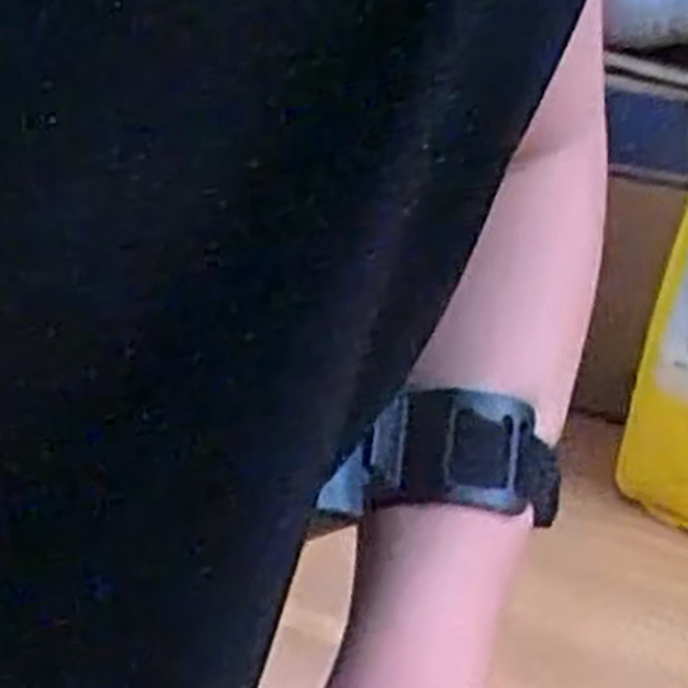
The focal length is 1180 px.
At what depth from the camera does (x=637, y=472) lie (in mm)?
818

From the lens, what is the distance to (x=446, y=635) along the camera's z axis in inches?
13.28

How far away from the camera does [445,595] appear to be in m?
0.342

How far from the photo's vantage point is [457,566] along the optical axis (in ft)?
1.141
